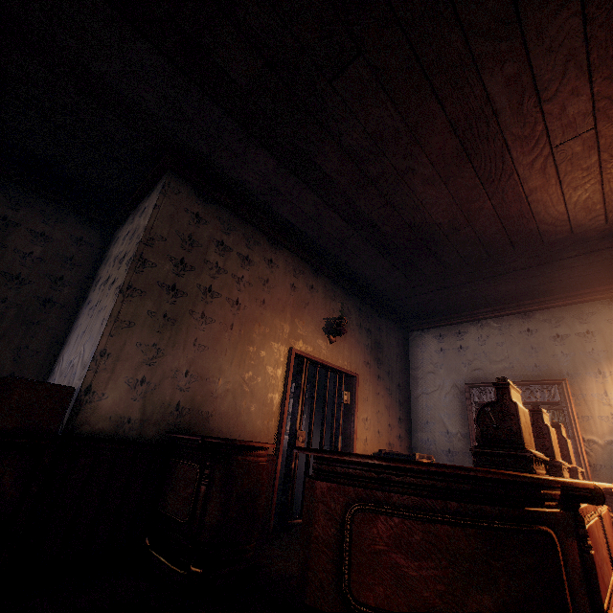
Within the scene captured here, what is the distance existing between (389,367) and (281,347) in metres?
3.01

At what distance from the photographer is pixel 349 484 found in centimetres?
168

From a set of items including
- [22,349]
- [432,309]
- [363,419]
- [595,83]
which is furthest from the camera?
[432,309]

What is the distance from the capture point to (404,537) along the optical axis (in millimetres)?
1459

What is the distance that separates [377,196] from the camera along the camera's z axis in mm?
3879

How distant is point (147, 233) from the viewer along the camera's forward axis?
3227 millimetres

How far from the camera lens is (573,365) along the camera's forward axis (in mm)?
5066

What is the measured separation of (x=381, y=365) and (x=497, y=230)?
315 centimetres

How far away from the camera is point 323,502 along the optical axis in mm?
1681

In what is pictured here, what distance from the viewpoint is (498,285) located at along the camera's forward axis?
5.45 m

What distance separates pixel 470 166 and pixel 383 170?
3.03 feet

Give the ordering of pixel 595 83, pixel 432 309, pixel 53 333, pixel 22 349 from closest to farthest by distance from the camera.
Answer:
pixel 595 83 < pixel 22 349 < pixel 53 333 < pixel 432 309

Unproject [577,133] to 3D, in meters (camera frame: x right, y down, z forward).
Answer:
(2.56, -1.64, 2.90)

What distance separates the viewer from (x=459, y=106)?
2801 mm

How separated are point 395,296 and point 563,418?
10.9ft

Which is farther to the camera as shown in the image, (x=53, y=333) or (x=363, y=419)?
(x=363, y=419)

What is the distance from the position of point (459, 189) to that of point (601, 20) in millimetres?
1618

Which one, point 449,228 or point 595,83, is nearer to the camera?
point 595,83

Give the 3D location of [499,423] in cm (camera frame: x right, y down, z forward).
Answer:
(132, 80, 209)

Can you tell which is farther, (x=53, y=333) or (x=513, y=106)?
(x=53, y=333)

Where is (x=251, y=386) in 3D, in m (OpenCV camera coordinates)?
(-0.68, 0.98, 3.77)

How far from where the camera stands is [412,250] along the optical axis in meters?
4.79

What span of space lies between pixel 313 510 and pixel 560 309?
5.97m
